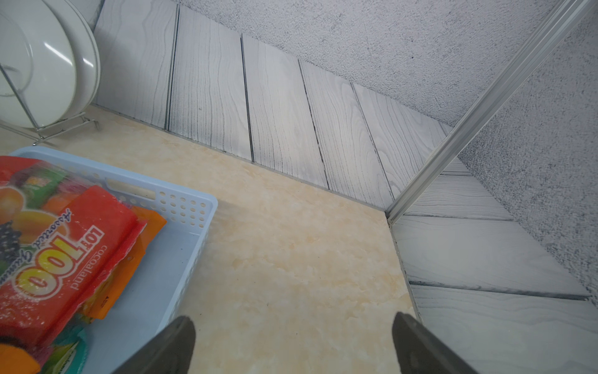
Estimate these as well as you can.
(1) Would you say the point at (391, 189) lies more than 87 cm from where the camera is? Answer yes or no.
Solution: no
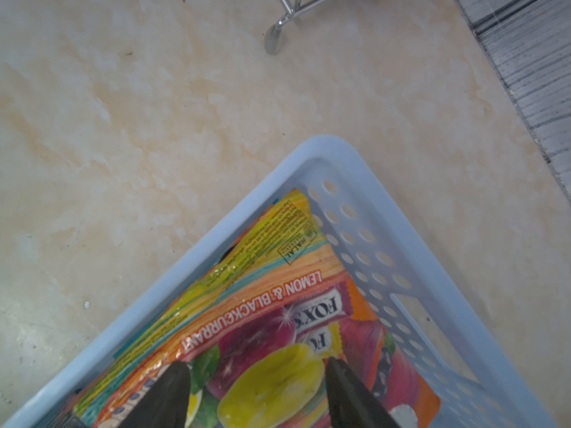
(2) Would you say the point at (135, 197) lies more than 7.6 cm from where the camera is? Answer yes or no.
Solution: yes
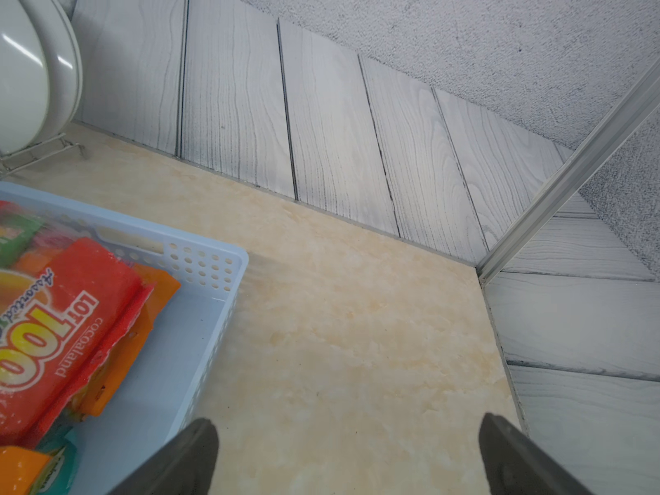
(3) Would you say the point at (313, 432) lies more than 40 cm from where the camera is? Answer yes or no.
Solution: no
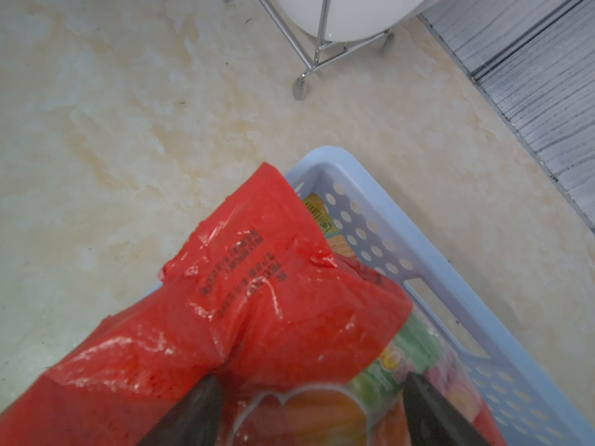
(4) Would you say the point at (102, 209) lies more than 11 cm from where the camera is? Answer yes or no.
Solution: yes
